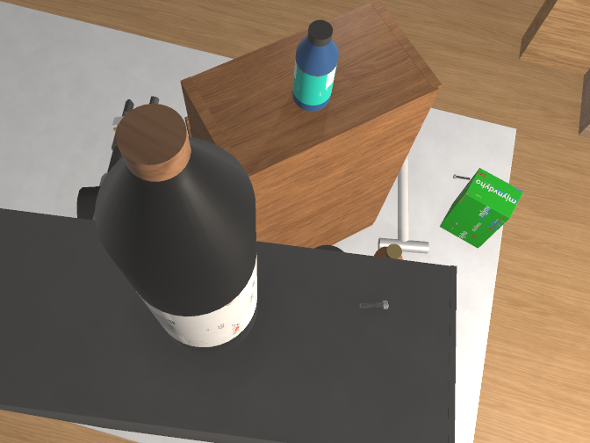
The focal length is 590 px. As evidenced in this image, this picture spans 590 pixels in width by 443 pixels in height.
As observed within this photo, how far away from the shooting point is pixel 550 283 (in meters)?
2.034

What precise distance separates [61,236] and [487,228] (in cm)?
94.3

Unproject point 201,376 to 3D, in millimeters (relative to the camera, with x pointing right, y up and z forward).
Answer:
(-82, -136, 514)

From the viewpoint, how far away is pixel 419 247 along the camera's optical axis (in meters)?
1.317

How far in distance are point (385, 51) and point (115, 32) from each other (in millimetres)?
913

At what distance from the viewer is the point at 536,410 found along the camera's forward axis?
187.4 cm

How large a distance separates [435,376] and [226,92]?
499mm

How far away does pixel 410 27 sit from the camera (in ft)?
7.911

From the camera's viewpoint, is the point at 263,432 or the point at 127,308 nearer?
the point at 263,432

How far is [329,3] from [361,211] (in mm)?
1505

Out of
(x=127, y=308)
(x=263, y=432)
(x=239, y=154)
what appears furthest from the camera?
(x=239, y=154)

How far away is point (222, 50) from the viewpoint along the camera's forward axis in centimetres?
232.0

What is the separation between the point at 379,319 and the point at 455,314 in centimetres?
7.1

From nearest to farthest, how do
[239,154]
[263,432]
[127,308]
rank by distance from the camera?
[263,432]
[127,308]
[239,154]

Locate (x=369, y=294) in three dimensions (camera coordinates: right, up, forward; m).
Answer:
(0.069, -0.068, 0.550)

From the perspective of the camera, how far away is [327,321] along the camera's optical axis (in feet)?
1.767

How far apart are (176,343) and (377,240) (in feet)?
2.887

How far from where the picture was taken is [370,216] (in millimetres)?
1289

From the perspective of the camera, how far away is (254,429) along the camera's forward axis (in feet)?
1.641

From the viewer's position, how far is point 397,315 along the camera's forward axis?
54.4 centimetres

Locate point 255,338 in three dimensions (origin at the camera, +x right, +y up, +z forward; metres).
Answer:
(-0.036, -0.106, 0.529)
